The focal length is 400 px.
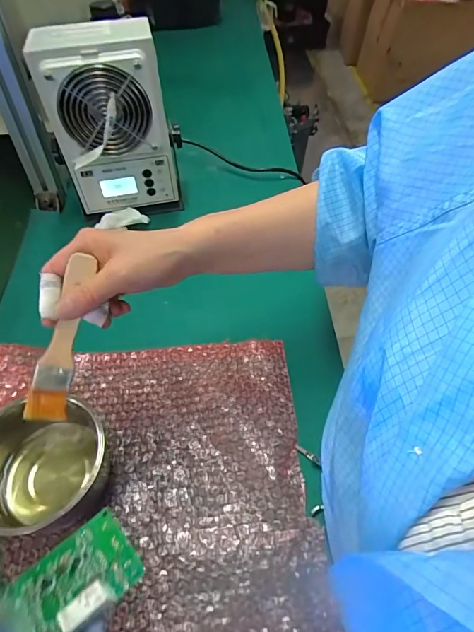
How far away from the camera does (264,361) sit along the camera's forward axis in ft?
1.596

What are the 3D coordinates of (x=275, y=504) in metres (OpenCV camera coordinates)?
(0.037, 0.184, 0.387)

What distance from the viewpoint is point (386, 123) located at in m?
0.282

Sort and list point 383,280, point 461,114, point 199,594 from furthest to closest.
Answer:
point 199,594 > point 383,280 > point 461,114

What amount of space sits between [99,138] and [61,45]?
0.112 meters

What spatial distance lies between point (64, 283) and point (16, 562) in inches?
10.49

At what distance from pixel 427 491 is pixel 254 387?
0.303 metres

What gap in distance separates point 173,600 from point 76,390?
0.242 m

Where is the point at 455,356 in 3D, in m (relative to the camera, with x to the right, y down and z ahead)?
(0.099, 0.018, 0.181)

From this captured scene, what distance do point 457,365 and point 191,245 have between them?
212 millimetres

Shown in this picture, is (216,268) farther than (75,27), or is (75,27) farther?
(75,27)

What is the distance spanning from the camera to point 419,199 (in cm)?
26.2

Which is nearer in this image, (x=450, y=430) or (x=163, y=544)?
(x=450, y=430)

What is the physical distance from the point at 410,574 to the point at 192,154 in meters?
0.775

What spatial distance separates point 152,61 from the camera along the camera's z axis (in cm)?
48.4

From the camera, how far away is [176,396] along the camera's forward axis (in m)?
0.459

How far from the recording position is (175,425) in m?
0.440

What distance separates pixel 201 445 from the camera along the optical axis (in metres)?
0.426

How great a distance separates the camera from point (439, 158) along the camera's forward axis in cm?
24.9

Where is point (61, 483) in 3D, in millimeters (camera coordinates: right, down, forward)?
(-180, 171, 403)

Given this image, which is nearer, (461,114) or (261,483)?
(461,114)

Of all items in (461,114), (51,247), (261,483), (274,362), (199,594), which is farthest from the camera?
(51,247)

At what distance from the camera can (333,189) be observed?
13.80 inches
